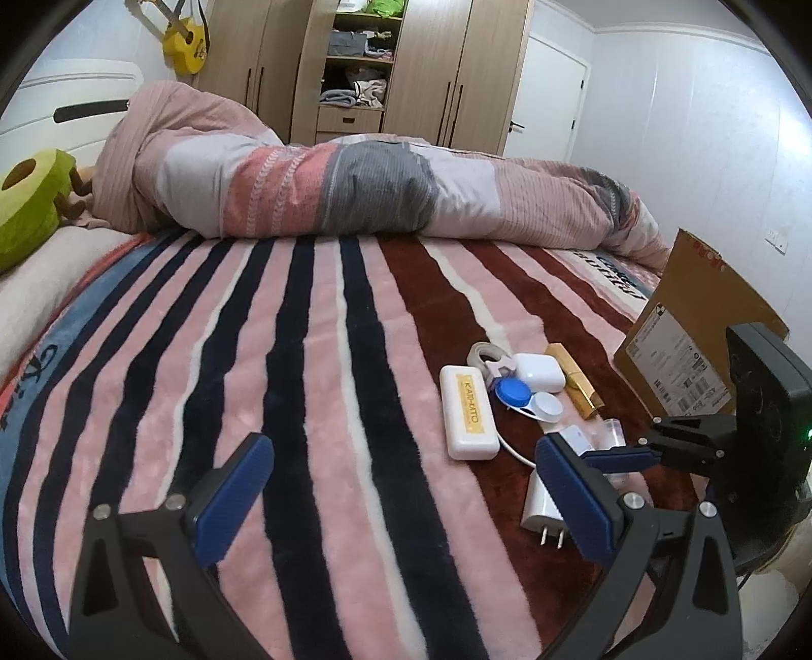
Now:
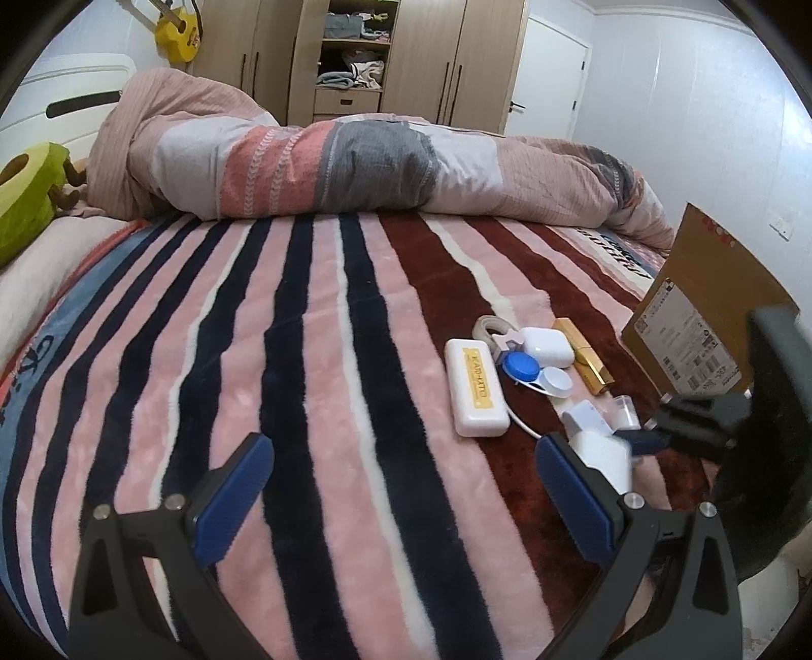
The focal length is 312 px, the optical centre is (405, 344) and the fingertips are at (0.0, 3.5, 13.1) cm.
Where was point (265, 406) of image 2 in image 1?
[267, 427]
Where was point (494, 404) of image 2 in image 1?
[485, 430]
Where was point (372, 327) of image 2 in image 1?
[370, 352]
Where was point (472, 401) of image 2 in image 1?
[464, 426]
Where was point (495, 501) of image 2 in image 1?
[484, 520]
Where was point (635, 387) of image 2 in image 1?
[625, 410]
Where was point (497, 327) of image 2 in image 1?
[491, 353]
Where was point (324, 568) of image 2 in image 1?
[321, 578]
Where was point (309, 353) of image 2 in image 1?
[309, 376]
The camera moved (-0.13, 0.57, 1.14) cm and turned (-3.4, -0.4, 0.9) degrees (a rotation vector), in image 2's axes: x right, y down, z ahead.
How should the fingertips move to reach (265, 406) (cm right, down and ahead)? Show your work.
Match in image 1: (267, 427)
Lens distortion: small
With the camera's turn undone = (267, 427) rotated by (3.4, 0.4, -0.9) degrees = (273, 409)
Parallax in x = 273 - 265 = 8 px, too small to triangulate
Depth ≈ 19.2 cm
Right of the camera ≈ -9.4 cm
Down from the camera ≈ 4.2 cm
Offset = (right, down, depth) - fingertips = (-9.4, 4.2, 19.2) - (0.0, 3.5, 13.1) = (-9.4, 0.7, 6.1) cm
Between the fingers? no
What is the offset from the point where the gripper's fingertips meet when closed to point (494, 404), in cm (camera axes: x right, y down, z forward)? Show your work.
Match in image 1: (485, 430)
Lens distortion: small
With the camera's turn undone = (485, 430) rotated by (3.4, 0.4, -0.9) degrees = (487, 409)
Parallax in x = 487 - 494 = -7 px, too small to triangulate
Depth ≈ 19.8 cm
Right of the camera ≈ 5.9 cm
Down from the camera ≈ 4.0 cm
Offset = (right, down, depth) - fingertips = (5.9, 4.0, 19.8) - (0.0, 3.5, 13.1) = (5.9, 0.5, 6.7) cm
Between the fingers? no
